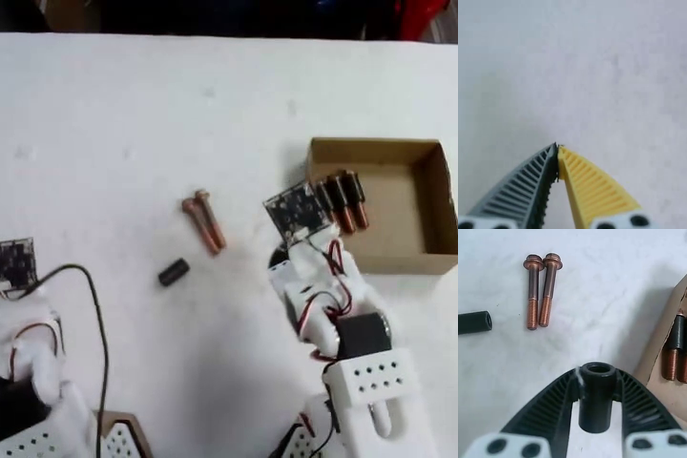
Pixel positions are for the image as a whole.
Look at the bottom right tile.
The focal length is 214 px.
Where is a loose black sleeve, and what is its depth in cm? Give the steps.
Location: (468, 322)
Edge pixels: (467, 313), (469, 333)
Size in the image = √((469 - 467)² + (333 - 313)²) = 20 px
True size ≈ 1.8 cm
Depth = focal length · true size / size in the image = 214 · 1.8 / 20 = 19.3 cm
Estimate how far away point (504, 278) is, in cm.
22.3
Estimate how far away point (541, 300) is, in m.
0.223
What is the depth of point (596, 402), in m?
0.121
